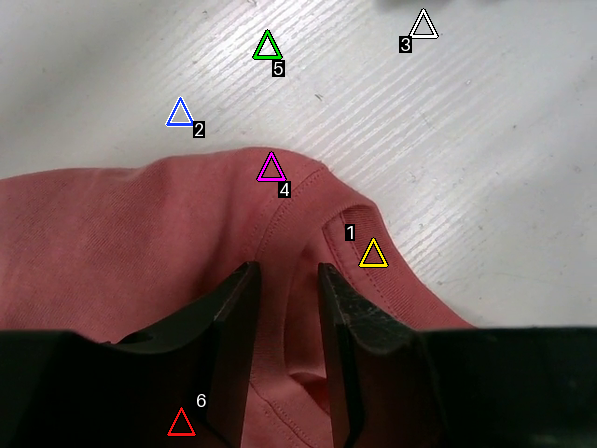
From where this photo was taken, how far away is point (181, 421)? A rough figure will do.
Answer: Around 6 centimetres.
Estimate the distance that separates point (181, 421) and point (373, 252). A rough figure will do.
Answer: Around 11 centimetres.
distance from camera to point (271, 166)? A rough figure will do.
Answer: Around 15 centimetres.
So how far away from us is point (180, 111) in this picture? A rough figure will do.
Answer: Around 15 centimetres.
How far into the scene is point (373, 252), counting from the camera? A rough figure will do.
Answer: Around 16 centimetres.
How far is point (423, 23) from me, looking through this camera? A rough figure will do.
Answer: Around 15 centimetres.
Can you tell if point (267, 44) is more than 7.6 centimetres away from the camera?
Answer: Yes.
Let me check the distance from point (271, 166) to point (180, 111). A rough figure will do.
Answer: Around 4 centimetres.
